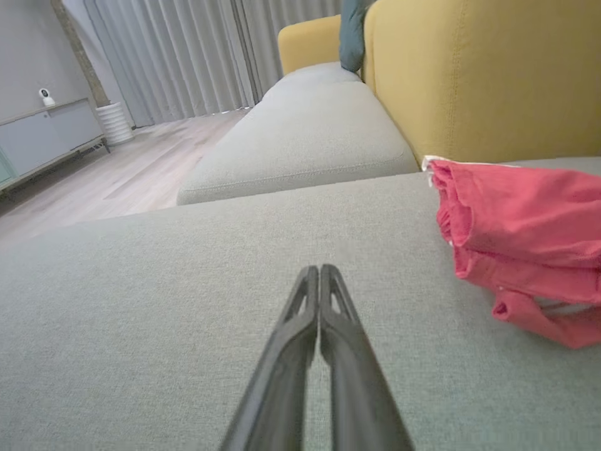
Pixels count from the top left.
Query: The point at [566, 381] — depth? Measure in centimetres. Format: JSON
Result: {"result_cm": 16.5}
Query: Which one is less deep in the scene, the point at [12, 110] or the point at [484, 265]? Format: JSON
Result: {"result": "point at [484, 265]"}
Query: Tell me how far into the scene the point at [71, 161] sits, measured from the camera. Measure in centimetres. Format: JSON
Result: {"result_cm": 300.6}
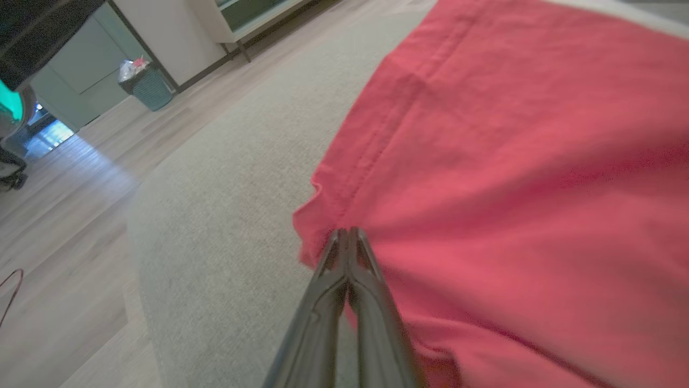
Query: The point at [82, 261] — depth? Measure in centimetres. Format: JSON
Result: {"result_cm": 108.1}
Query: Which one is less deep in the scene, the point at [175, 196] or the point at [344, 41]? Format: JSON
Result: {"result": "point at [175, 196]"}
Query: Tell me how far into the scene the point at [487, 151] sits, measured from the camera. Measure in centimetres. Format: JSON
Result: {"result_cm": 9.0}
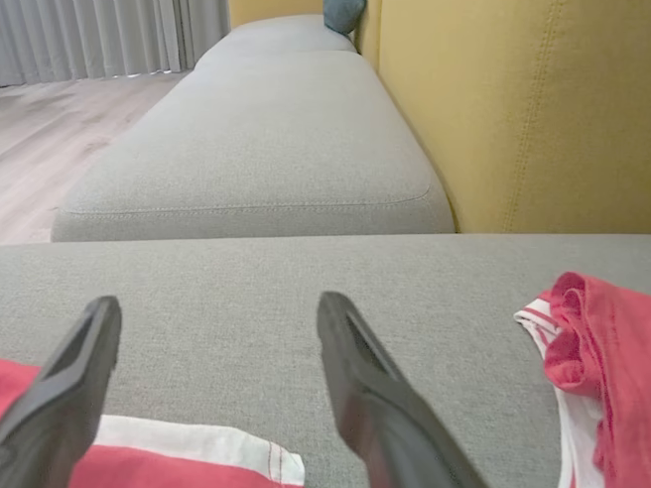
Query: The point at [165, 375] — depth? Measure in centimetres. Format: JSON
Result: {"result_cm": 28.6}
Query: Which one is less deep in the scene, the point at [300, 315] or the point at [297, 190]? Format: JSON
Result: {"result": "point at [300, 315]"}
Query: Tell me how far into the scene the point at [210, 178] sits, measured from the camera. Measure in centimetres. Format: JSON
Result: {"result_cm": 66.5}
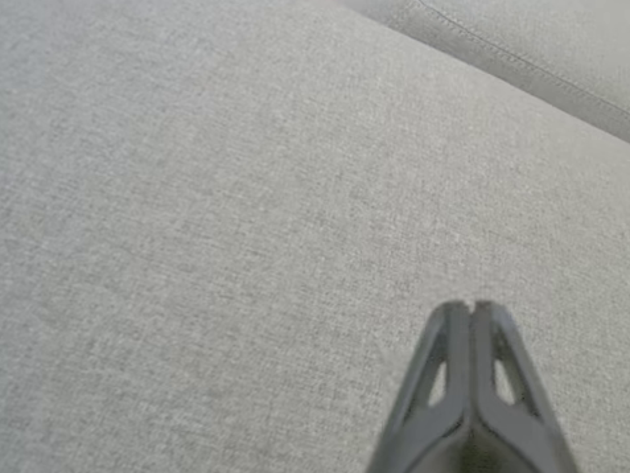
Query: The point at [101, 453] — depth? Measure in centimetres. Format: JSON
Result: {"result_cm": 17.9}
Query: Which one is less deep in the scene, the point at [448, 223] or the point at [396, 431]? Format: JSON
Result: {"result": "point at [396, 431]"}
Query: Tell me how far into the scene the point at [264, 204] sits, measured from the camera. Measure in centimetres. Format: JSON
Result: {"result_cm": 25.7}
